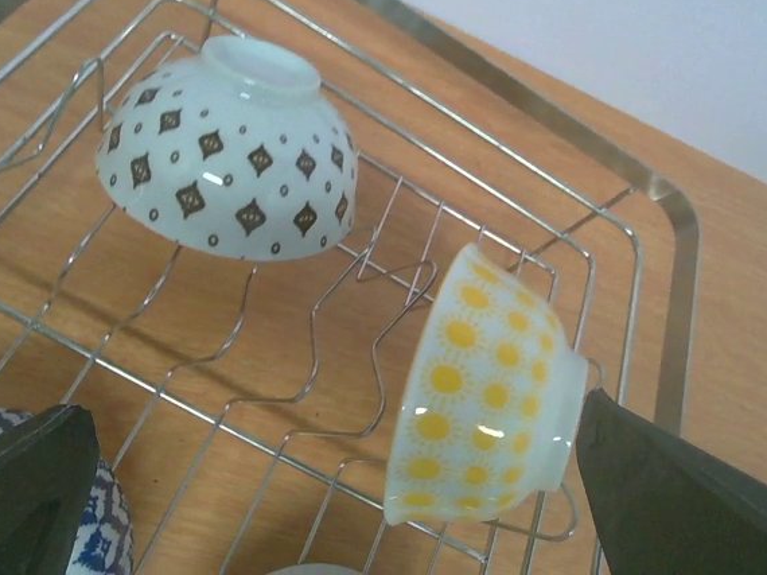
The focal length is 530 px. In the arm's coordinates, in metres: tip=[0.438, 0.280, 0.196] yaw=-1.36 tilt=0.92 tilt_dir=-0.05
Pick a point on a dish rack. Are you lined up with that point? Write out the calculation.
Dish rack: pixel (210, 419)
Going straight down, the gripper lands at: (215, 466)
Error right in the image ≈ -0.006 m
Error up in the image ≈ 0.021 m
Image right, in the arm's axes = (cos(yaw), sin(yaw)) = (cos(-1.36), sin(-1.36)) = (0.209, -0.978)
Image up, in the arm's axes = (-sin(yaw), cos(yaw)) = (0.978, 0.209)
Move = error right × image right + error up × image up = -0.006 × (0.209, -0.978) + 0.021 × (0.978, 0.209) = (0.019, 0.010) m
Goal = tip + move = (0.438, 0.280) + (0.019, 0.010) = (0.457, 0.290) m
Length of the move = √(0.019² + 0.010²) = 0.021 m
Lined up (within 0.02 m)? 0.021 ≥ 0.02, so no
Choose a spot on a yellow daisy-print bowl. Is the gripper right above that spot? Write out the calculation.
Yellow daisy-print bowl: pixel (491, 406)
Going straight down, the gripper lands at: (215, 466)
Error right in the image ≈ 0.076 m
Error up in the image ≈ 0.016 m
Image right, in the arm's axes = (cos(yaw), sin(yaw)) = (cos(-1.36), sin(-1.36)) = (0.209, -0.978)
Image up, in the arm's axes = (-sin(yaw), cos(yaw)) = (0.978, 0.209)
Move = error right × image right + error up × image up = 0.076 × (0.209, -0.978) + 0.016 × (0.978, 0.209) = (0.032, -0.071) m
Goal = tip + move = (0.438, 0.280) + (0.032, -0.071) = (0.470, 0.209) m
Length of the move = √(0.032² + (-0.071)²) = 0.078 m
Lined up (within 0.02 m)? 0.078 ≥ 0.02, so no
